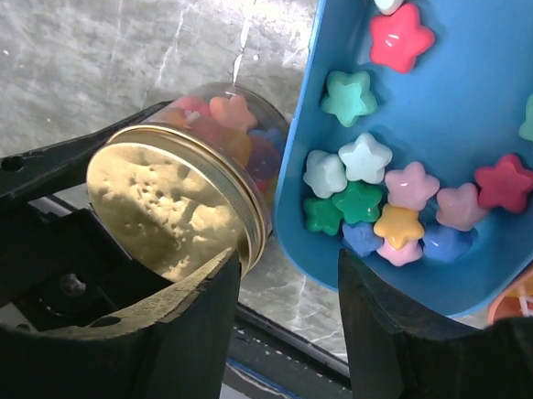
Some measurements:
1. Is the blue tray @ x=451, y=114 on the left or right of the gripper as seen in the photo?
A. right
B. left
A
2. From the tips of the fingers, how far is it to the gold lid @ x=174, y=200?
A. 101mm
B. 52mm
B
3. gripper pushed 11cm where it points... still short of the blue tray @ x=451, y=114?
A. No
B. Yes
A
